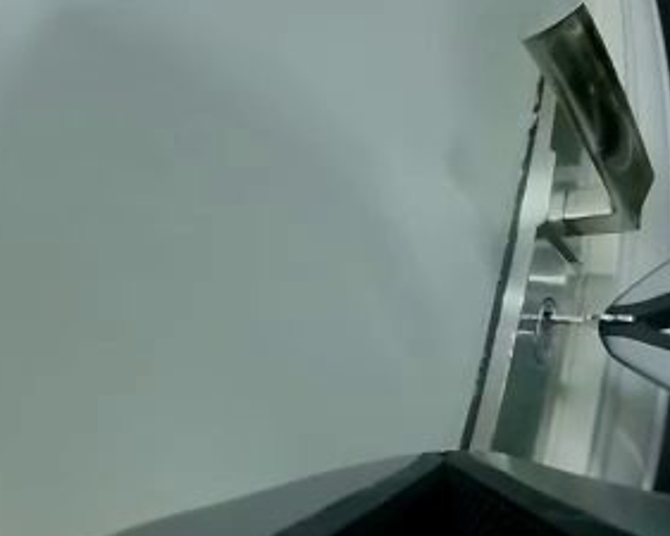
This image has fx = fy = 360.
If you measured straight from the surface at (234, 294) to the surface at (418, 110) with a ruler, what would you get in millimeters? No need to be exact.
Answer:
~104 millimeters
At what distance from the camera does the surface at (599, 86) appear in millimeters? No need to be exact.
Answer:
~103 millimeters
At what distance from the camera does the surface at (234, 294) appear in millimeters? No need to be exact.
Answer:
~104 millimeters
